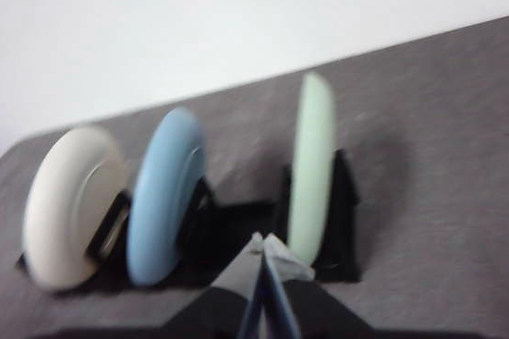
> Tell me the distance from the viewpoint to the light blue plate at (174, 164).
Approximately 0.389 m.
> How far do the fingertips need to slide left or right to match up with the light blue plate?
Left: 0.084 m.
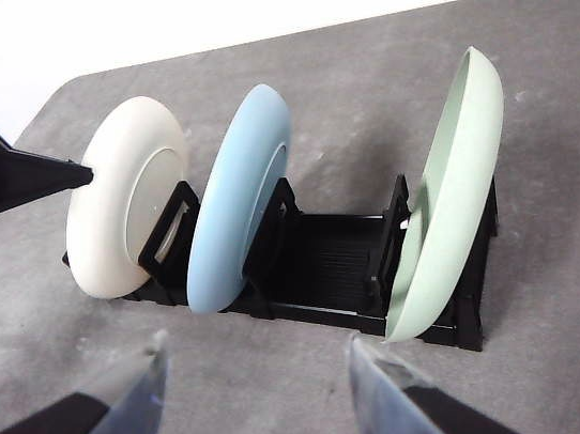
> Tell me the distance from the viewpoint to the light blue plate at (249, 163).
Approximately 0.325 m.
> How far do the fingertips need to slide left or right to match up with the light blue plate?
Left: 0.006 m.
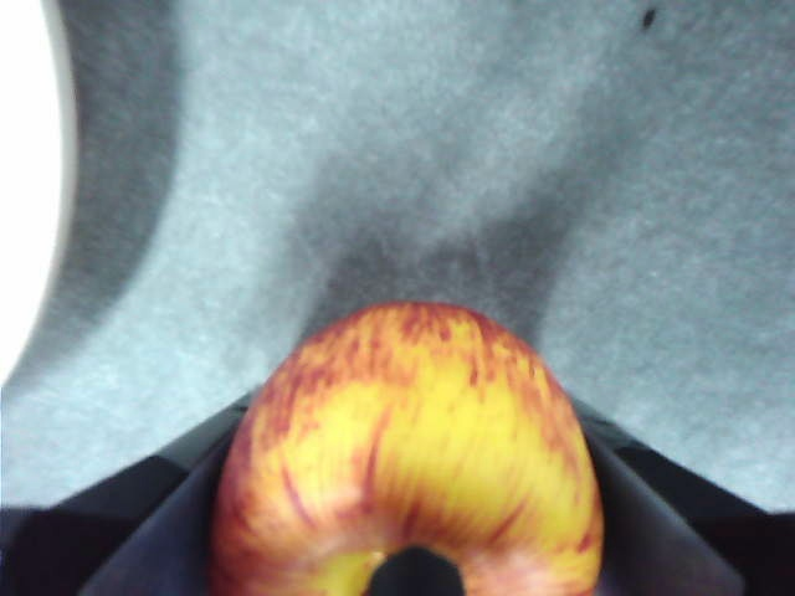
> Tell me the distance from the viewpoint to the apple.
Approximately 0.079 m.
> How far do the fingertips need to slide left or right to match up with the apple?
Right: 0.001 m.
